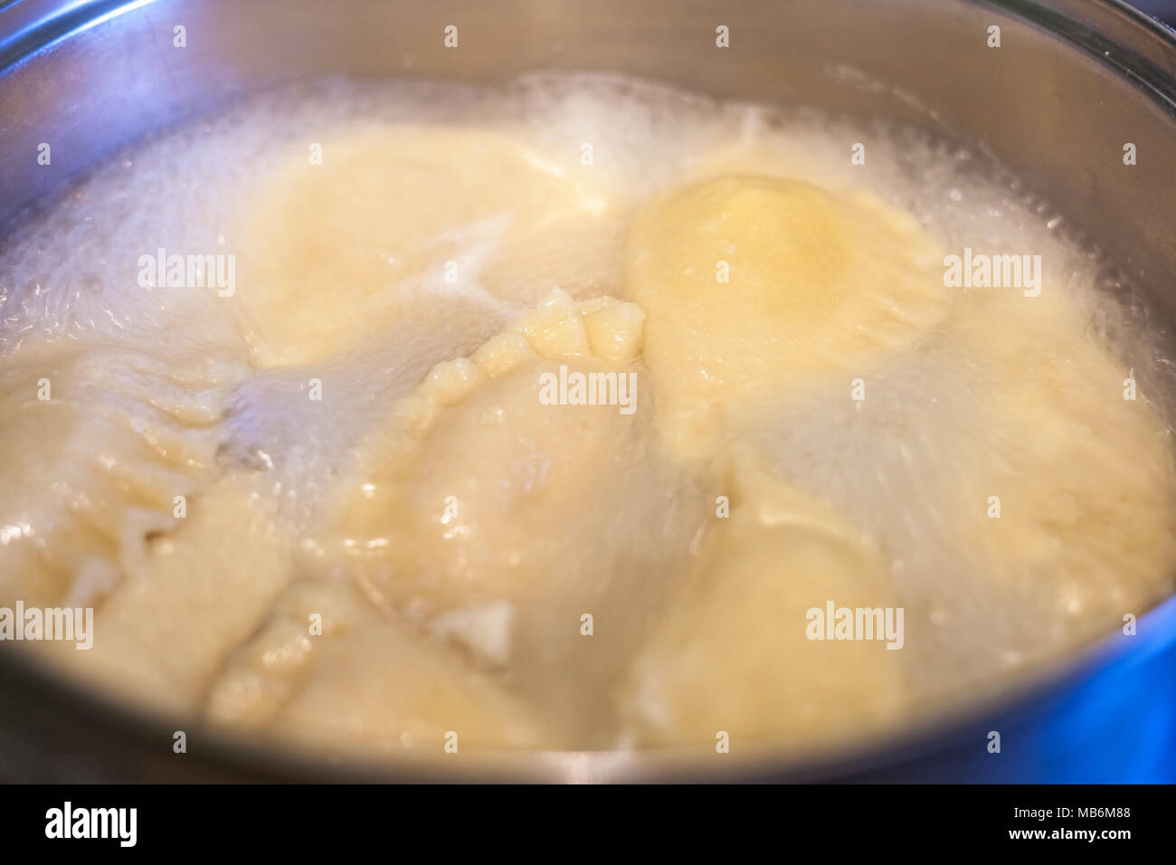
the dumpling located at (x=526, y=504) depth from viewpoint: 27.6 cm.
real distance the vareniki dumpling located at (x=771, y=294) to the dumpling located at (x=526, y=504): 6.5 cm.
lens-to-vareniki dumpling located at (x=771, y=294) distance: 29.7 cm.
the spot at pixel (x=100, y=562) vs the pale yellow dumpling located at (x=399, y=235) farther: The pale yellow dumpling located at (x=399, y=235).
distance camera to the spot at pixel (x=694, y=139): 35.1 cm.
distance camera to the spot at pixel (x=545, y=707): 25.3 cm.
